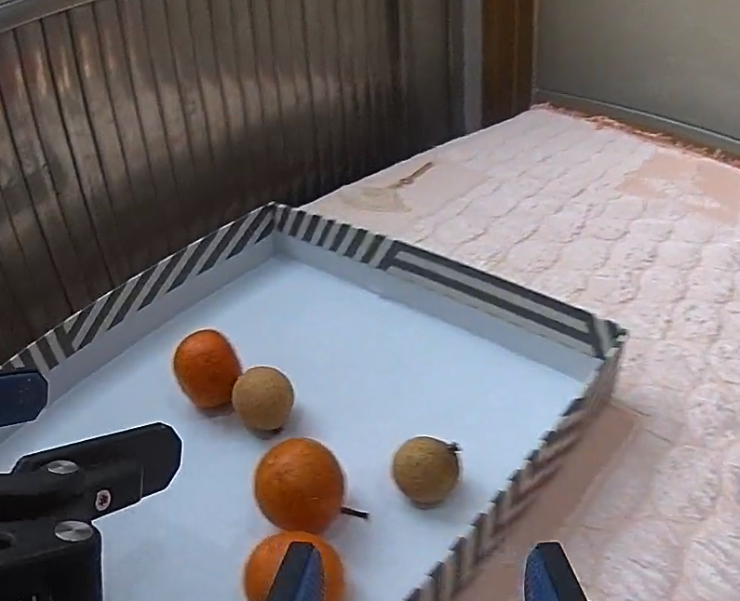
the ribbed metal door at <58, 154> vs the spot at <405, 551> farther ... The ribbed metal door at <58, 154>
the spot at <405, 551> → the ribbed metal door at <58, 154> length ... 39.7 cm
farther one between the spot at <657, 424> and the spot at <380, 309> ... The spot at <380, 309>
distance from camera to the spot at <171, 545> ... 18.9 cm
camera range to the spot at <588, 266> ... 33.0 cm
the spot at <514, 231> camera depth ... 37.1 cm
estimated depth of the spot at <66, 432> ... 24.5 cm
